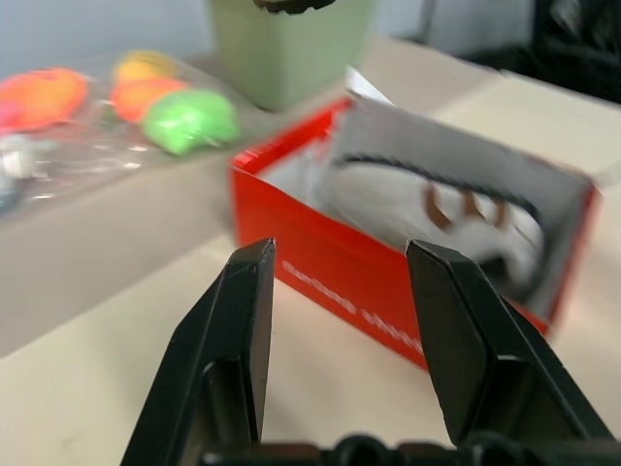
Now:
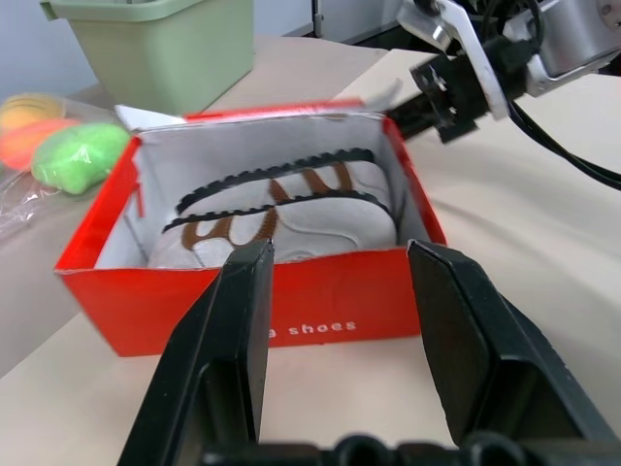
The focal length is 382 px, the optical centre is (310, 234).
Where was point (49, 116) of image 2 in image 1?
[165, 74]
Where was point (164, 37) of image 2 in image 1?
[289, 20]
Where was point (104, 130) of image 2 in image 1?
[211, 98]
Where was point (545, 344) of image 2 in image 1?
on the gripper
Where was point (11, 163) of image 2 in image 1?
[123, 113]
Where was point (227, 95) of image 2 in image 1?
[329, 87]
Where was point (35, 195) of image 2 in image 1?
[140, 147]
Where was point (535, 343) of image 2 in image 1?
on the gripper
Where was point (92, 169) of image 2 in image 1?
[196, 134]
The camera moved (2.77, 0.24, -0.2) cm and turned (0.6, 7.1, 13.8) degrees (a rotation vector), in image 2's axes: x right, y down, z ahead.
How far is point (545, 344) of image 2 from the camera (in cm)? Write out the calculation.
Match in image 1: it moves with the camera, so can't triangulate
Depth ≈ 6.4 cm
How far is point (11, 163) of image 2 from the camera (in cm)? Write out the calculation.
Match in image 1: (123, 113)
Lens distortion: too large to triangulate
Depth ≈ 34.4 cm
